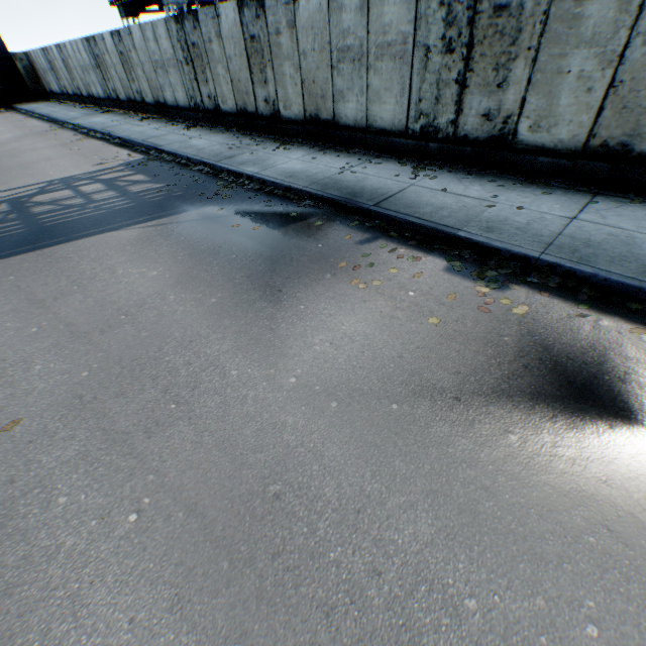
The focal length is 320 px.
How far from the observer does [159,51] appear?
13492mm

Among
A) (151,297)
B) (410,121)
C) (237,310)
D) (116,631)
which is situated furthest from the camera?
(410,121)

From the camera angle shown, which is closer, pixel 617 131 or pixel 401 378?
pixel 401 378

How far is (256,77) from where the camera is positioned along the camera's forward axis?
408 inches

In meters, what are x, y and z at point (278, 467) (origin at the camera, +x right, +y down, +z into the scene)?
(-0.37, 1.21, 2.69)

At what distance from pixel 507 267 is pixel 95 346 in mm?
5578

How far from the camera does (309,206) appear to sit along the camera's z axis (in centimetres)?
682

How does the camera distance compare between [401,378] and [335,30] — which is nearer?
[401,378]

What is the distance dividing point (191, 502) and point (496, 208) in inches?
241

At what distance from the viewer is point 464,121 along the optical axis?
270 inches

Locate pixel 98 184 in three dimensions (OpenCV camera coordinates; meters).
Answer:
(-6.40, -3.96, 9.21)

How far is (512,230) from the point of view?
4984 millimetres

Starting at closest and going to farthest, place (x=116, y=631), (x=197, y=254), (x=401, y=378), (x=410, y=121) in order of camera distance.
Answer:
(x=116, y=631) → (x=401, y=378) → (x=197, y=254) → (x=410, y=121)

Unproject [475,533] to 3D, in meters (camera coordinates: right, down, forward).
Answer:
(1.06, 1.46, 2.24)

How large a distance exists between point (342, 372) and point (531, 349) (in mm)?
2027

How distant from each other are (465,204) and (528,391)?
398 cm

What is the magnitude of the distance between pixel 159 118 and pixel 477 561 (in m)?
20.3

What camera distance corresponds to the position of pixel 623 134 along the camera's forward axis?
5.31m

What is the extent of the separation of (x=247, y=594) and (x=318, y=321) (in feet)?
8.76

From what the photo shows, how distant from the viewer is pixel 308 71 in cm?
891

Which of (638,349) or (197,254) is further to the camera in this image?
(197,254)

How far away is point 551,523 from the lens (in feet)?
7.39

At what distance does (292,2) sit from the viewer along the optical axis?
27.0 ft
